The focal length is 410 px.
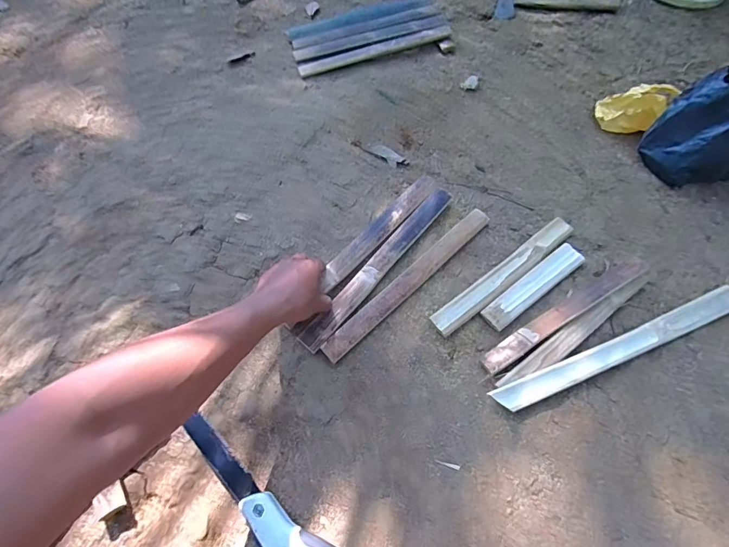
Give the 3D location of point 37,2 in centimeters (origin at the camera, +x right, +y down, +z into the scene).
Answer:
(-84.7, -70.2, 105.9)

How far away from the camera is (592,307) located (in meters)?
0.60

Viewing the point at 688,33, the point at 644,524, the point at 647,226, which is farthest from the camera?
the point at 688,33

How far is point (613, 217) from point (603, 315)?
0.665 feet

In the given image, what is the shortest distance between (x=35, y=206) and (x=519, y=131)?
92.7cm

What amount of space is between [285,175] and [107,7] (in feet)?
2.53

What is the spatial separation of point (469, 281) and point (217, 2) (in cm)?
97.5

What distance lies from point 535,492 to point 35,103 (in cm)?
117.4

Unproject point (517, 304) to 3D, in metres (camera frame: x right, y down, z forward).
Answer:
(0.230, 0.047, 0.614)

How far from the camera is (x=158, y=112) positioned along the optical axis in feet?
2.80

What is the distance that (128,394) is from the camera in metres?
0.29

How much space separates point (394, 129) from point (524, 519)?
68.2 cm

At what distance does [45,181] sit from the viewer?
0.78m

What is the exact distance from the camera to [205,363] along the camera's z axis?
1.184 feet

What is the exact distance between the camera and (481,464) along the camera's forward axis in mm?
526

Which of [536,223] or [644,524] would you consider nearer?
[644,524]

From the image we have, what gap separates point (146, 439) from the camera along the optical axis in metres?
0.31

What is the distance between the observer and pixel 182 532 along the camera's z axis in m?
0.51

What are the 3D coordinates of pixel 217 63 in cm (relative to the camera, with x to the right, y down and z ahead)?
(-33.1, -47.3, 92.2)

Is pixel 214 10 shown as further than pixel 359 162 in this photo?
Yes

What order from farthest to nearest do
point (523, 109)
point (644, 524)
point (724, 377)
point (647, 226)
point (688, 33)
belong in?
1. point (688, 33)
2. point (523, 109)
3. point (647, 226)
4. point (724, 377)
5. point (644, 524)

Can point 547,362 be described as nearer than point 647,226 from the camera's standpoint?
Yes

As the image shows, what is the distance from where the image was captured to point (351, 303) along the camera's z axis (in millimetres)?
615
